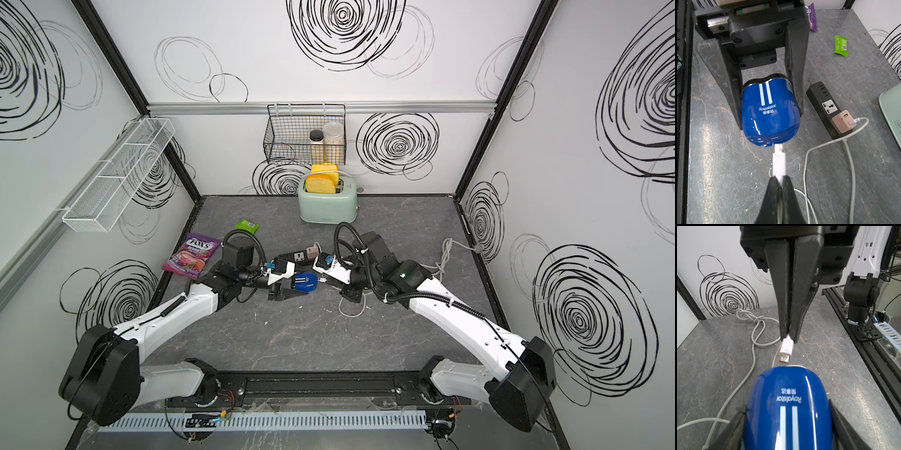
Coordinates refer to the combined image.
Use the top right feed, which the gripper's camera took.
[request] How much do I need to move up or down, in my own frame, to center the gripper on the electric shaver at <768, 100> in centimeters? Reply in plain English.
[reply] A correction of 4.7 cm up.
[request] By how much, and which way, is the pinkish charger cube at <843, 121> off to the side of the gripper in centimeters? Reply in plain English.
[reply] 14.2 cm right, more or less.
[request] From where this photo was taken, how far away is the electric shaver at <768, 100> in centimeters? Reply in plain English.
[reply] Roughly 10.8 cm.
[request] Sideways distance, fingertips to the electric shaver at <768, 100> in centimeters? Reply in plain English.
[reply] Probably 1.0 cm left.
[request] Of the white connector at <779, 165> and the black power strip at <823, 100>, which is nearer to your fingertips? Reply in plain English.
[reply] Closer one's the white connector.
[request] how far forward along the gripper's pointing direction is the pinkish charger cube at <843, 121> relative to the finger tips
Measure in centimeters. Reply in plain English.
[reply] Around 18.2 cm to go.
